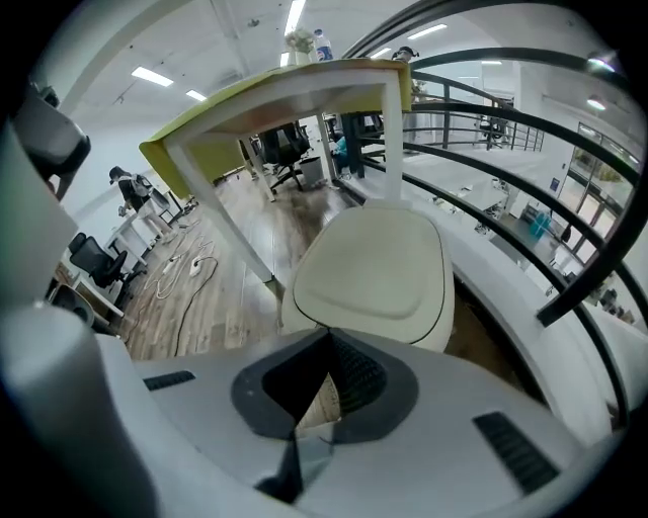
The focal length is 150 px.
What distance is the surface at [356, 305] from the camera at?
~17 centimeters

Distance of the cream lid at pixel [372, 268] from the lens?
~20 centimeters

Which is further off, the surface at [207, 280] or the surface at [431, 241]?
the surface at [207, 280]

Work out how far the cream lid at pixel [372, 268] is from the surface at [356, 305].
~6 centimeters

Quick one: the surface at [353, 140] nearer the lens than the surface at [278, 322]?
no

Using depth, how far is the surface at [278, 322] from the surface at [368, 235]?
~55 centimeters

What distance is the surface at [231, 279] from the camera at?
~85 centimeters

